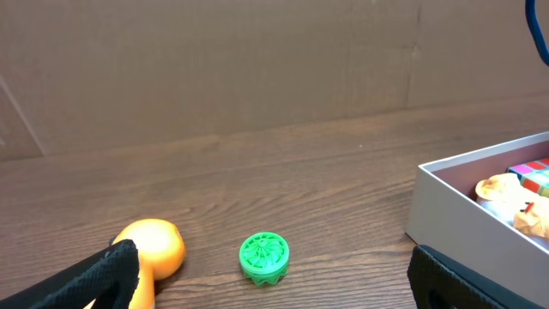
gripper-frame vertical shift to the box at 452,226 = 0.09 m down
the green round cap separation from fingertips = 0.20 m
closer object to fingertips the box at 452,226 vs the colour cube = the box
